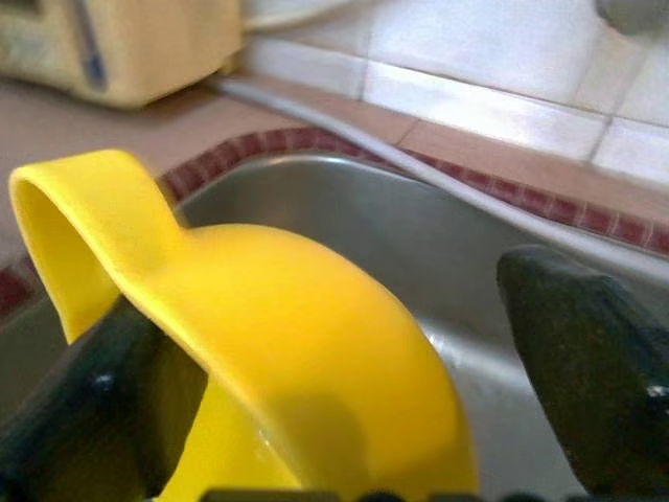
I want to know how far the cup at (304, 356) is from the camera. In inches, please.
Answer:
It's 2.7 inches away.
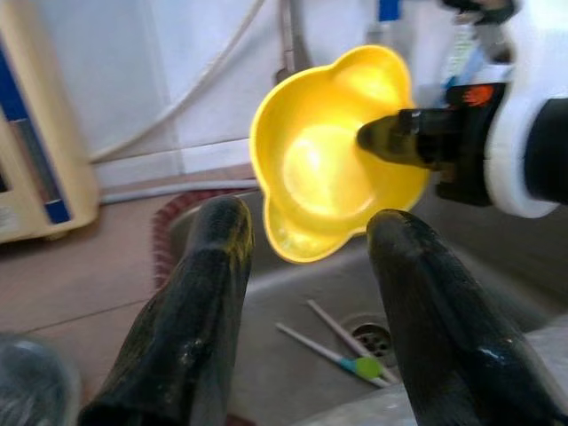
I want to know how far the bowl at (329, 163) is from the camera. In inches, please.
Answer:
It's 9.9 inches away.
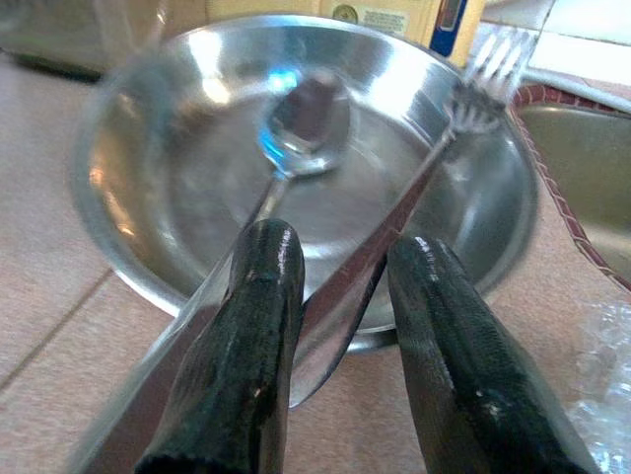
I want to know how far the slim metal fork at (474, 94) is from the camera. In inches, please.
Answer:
It's 6.6 inches away.
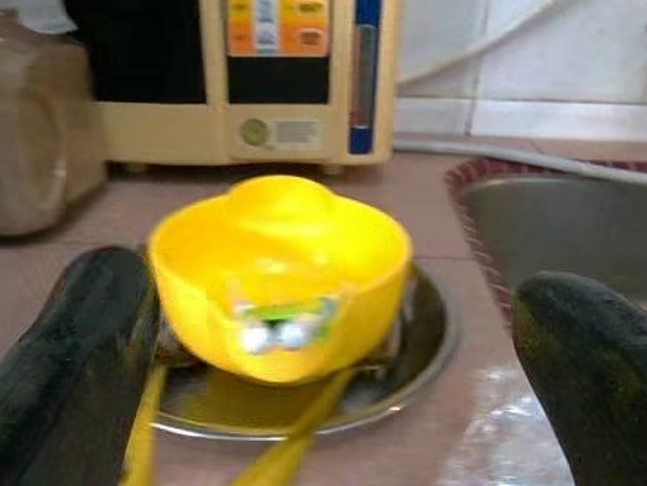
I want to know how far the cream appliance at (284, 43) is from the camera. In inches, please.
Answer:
It's 15.7 inches away.
